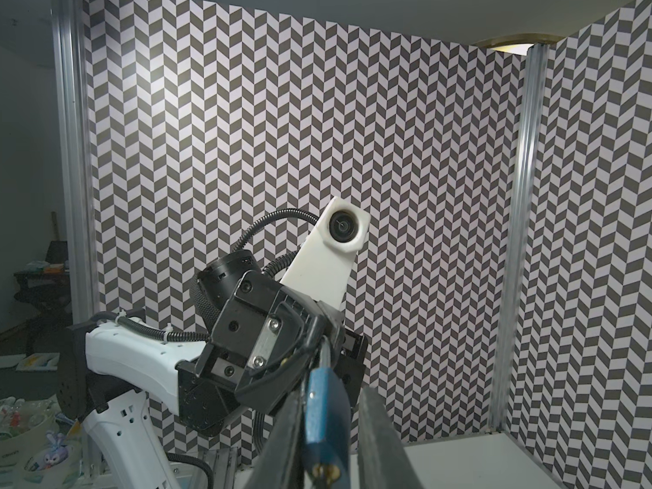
**how much to nudge the hand left or right for the blue padlock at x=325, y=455
Use cm.**
Looks like 0.1 cm right.

**What depth does the camera see the blue padlock at? Use cm.**
Close to 7.2 cm.

